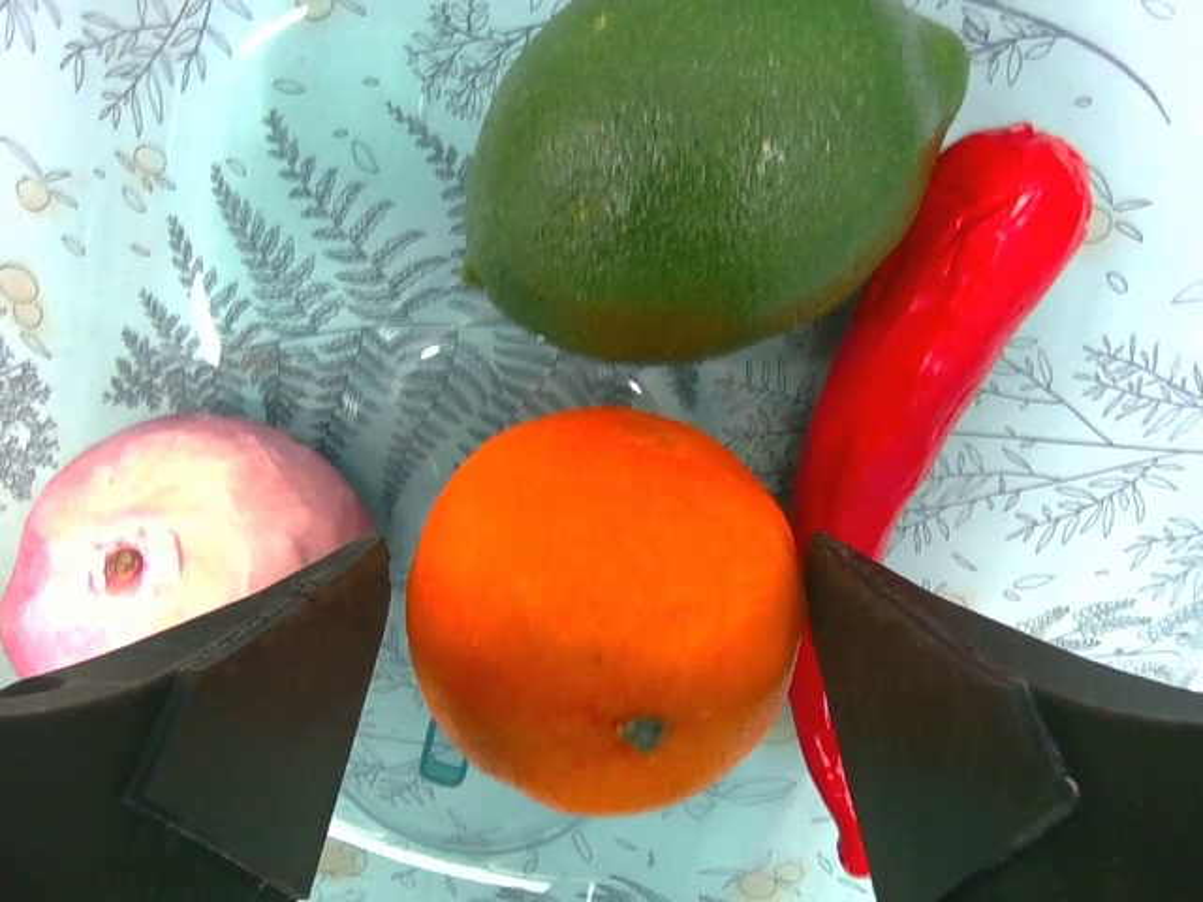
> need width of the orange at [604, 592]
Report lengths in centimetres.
Around 6.5 cm, I'd say.
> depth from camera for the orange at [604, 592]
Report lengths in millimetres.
Estimated at 109 mm.
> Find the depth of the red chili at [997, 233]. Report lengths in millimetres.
125 mm or so.
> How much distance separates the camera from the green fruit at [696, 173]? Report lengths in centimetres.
10.6 cm, roughly.
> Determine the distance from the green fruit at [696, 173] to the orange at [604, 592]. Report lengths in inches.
I get 2.5 in.
